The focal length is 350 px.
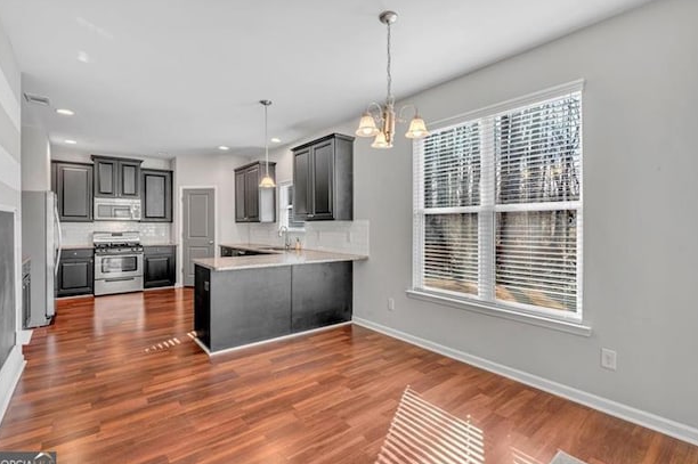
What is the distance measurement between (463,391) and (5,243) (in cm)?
350

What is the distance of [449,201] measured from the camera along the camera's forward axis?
11.2 ft

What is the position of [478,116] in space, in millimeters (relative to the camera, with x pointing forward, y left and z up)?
(3111, -1145, 1020)

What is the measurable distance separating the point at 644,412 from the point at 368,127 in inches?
98.0

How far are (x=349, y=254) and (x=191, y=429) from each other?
2.74 meters

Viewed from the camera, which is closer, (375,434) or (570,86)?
(375,434)

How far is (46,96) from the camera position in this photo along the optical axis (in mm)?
3706

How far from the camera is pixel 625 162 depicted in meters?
2.28

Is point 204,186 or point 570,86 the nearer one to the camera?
point 570,86

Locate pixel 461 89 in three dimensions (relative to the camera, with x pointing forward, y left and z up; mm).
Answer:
(3278, -1047, 1329)

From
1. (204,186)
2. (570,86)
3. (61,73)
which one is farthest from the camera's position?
(204,186)

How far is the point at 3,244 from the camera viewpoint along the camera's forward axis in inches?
97.3

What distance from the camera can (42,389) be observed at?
2670 millimetres

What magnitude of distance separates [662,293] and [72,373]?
440 centimetres

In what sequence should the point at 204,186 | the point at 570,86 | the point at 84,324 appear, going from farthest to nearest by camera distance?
1. the point at 204,186
2. the point at 84,324
3. the point at 570,86

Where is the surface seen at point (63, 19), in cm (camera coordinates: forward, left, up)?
(238, 192, 143)

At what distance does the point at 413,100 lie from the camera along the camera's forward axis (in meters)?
3.78

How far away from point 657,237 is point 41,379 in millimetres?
4585

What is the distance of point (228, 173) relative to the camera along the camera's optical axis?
7.30 m

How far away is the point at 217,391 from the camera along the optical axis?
266 centimetres

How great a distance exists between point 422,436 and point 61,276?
648 cm

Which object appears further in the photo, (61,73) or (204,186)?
(204,186)

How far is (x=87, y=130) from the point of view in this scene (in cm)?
503
